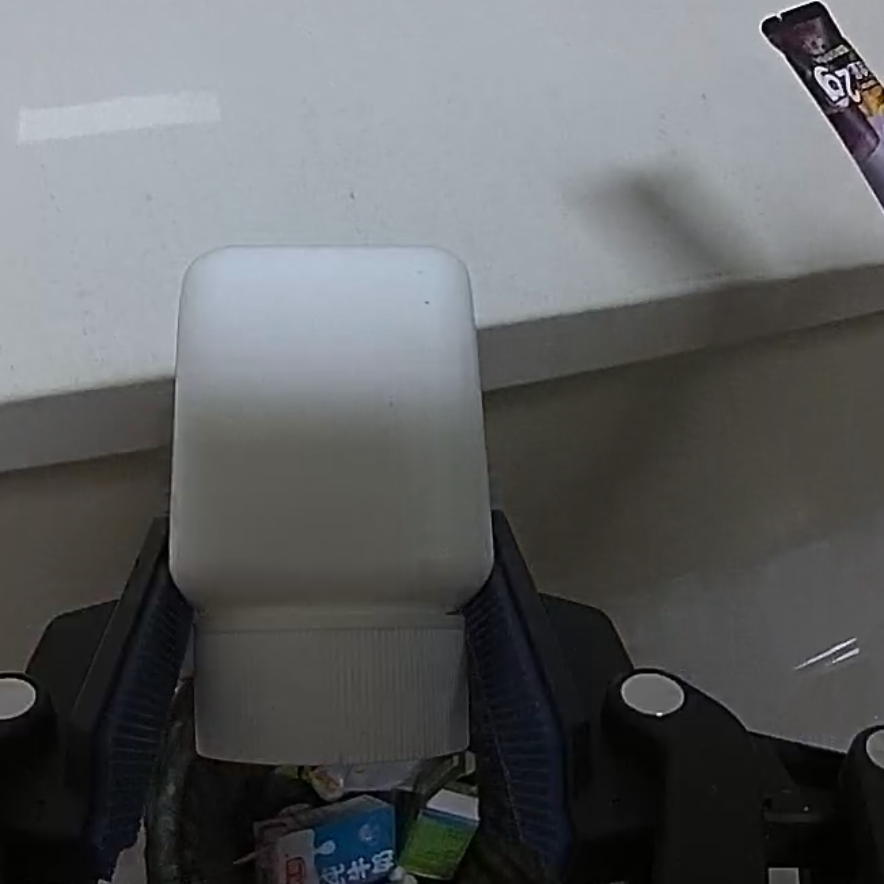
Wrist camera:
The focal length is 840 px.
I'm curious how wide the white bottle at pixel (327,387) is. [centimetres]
Approximately 3.8 cm.
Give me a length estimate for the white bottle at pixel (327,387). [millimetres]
Approximately 67 mm.
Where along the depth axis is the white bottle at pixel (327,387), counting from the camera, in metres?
Approximately 0.103 m.
